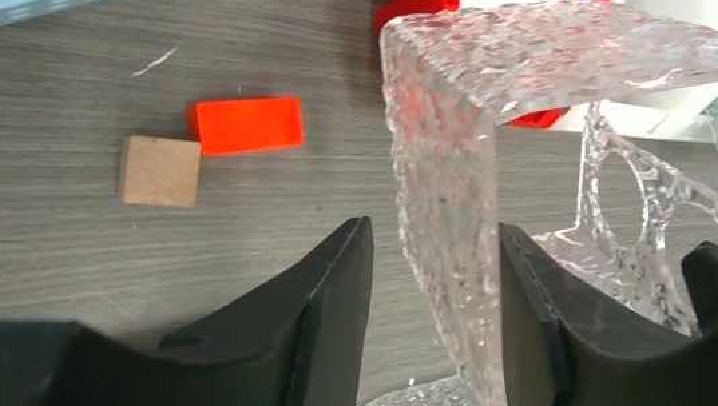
[INFO] additional distance pixel (x=377, y=315) beyond pixel (x=301, y=140): 5.6 cm.
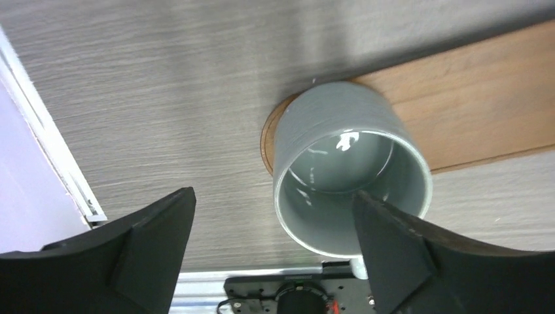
[INFO] additional distance pixel (x=60, y=79) beyond pixel (x=409, y=101): 4.9 cm.
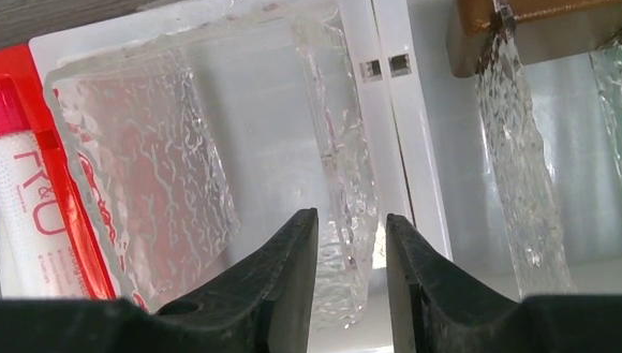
[INFO] additional distance pixel (x=571, y=243) beyond pixel (x=371, y=104): 7.4 cm.
